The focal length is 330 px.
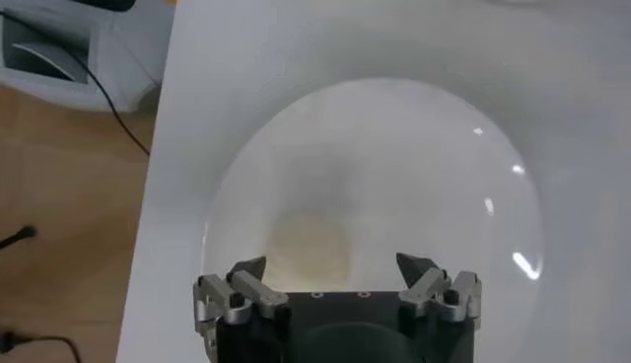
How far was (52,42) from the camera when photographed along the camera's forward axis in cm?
71.0

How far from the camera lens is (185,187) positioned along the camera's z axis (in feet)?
0.909

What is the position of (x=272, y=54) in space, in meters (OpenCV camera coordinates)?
(-0.039, -0.114, 0.279)

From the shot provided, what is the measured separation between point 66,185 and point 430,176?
3.495 feet

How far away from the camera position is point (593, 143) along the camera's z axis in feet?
1.091

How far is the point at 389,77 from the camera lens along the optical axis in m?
0.295

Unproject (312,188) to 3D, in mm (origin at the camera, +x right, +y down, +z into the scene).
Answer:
(-5, 1, 289)

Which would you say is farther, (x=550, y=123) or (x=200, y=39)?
(x=550, y=123)

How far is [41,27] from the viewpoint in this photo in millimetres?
702

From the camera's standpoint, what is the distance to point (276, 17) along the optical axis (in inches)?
10.89

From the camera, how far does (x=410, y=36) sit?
0.295 m

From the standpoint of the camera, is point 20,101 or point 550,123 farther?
point 20,101

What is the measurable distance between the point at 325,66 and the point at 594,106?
280mm

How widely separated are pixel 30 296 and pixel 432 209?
3.955 ft

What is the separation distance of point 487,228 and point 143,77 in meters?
0.770

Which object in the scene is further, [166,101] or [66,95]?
[66,95]

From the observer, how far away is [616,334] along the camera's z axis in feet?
1.173
